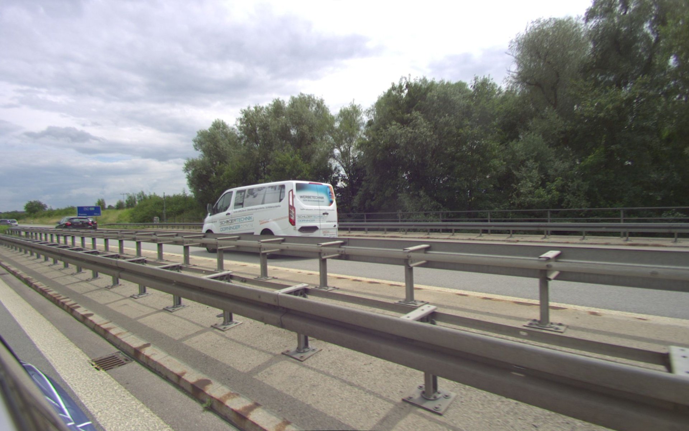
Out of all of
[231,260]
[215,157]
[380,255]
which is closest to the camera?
[380,255]

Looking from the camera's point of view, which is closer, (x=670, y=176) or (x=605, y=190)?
(x=605, y=190)

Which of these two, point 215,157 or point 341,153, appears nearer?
point 341,153

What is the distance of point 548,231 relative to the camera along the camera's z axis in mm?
15443

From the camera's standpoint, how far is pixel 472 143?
955 inches

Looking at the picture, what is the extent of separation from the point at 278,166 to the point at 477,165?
1715 centimetres

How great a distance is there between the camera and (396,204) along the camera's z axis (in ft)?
23.0

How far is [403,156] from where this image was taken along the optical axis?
2682 cm

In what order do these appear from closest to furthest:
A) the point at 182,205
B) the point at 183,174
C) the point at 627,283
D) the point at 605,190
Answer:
the point at 627,283
the point at 605,190
the point at 183,174
the point at 182,205

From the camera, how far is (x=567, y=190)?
2518 cm

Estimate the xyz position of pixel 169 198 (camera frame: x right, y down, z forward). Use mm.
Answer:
(-25533, -2310, 53958)

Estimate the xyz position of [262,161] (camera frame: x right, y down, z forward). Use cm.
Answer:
(-794, -535, 3705)

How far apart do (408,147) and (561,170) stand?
35.8 feet

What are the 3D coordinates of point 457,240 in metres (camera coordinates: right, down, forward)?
(1.28, 0.28, 3.88)

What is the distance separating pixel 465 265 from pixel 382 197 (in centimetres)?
330

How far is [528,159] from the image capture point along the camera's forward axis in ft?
88.3

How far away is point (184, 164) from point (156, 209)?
496 inches

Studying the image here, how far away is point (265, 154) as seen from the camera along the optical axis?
37430mm

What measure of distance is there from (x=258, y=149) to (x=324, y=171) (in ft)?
28.7

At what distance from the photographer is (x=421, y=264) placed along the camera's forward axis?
4202mm

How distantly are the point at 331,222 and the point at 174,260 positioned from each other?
4333 mm

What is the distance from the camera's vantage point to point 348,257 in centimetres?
487

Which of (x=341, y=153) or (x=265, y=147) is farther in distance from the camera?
(x=265, y=147)
